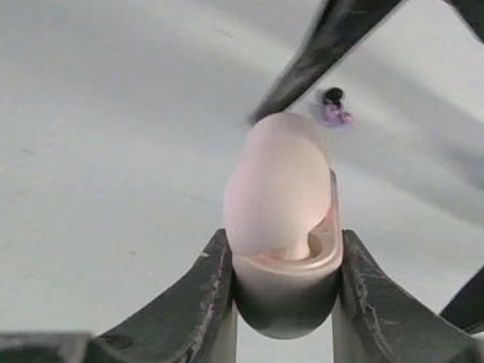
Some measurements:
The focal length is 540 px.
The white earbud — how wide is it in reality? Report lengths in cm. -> 2.5 cm
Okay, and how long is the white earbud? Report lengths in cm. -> 5.3 cm
